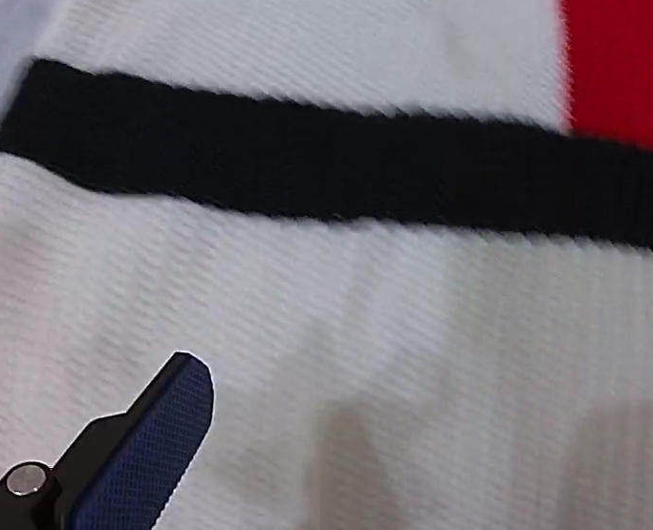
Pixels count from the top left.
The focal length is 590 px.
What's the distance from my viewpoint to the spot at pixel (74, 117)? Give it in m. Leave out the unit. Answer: 0.182
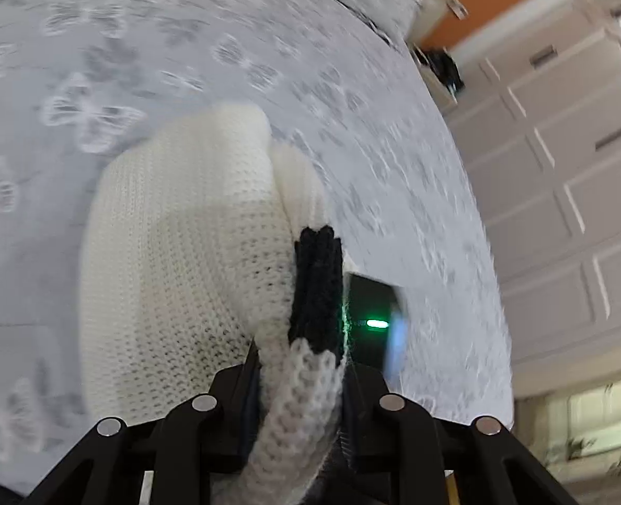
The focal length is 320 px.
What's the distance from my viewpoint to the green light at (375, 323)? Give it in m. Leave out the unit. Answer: 0.155
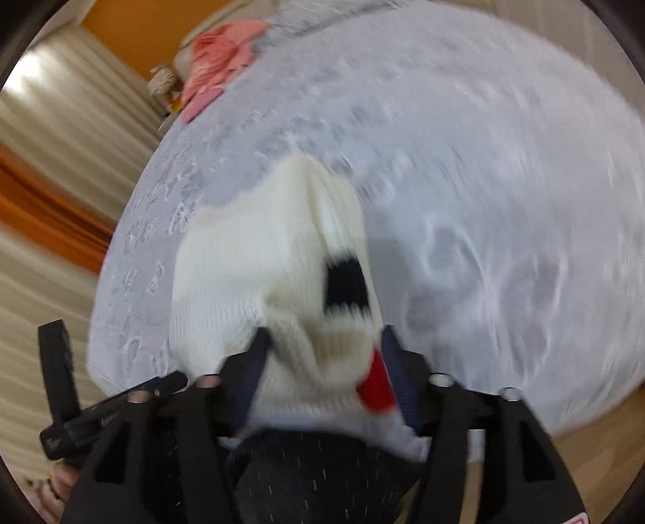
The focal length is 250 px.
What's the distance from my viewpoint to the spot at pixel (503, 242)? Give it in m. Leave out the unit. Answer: 0.172
